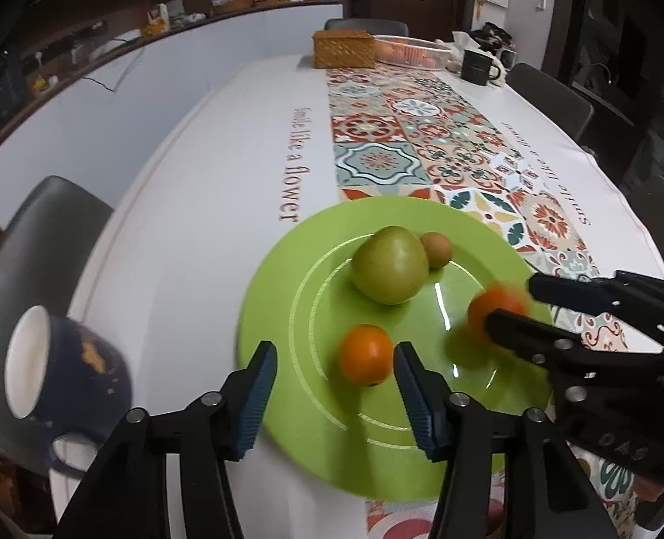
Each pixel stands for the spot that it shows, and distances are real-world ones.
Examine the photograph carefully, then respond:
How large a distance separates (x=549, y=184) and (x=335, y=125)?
0.320 metres

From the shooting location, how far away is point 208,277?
208 millimetres

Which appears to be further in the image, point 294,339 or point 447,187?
point 447,187

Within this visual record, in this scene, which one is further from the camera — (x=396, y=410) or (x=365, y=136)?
(x=365, y=136)

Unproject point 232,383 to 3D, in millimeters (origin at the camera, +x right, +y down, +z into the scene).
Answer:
(-35, 40, 85)

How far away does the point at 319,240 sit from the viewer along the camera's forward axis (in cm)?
20.1

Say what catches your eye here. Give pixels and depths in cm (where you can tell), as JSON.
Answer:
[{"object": "dark blue mug", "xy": [68, 372]}, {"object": "black mug", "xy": [478, 66], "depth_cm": 50.8}, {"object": "small brown fruit", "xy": [437, 250], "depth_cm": 18.4}, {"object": "fruit basket", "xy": [414, 51], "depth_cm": 54.0}, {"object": "green apple", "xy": [390, 270], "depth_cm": 15.4}, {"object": "wicker box", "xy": [344, 48], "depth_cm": 52.3}]

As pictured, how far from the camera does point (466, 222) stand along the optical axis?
206 mm

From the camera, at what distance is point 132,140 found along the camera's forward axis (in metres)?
0.771

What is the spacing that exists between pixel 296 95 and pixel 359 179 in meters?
0.304

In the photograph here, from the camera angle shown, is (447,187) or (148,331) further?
(447,187)

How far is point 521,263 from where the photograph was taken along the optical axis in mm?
181

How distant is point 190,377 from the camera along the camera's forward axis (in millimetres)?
161

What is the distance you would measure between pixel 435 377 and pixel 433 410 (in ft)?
0.060

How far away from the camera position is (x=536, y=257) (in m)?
0.209

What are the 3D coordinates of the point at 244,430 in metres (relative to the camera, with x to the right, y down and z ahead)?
(-0.027, 0.048, 0.069)

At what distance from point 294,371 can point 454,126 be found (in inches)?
16.34

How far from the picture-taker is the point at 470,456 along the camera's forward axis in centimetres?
4.9
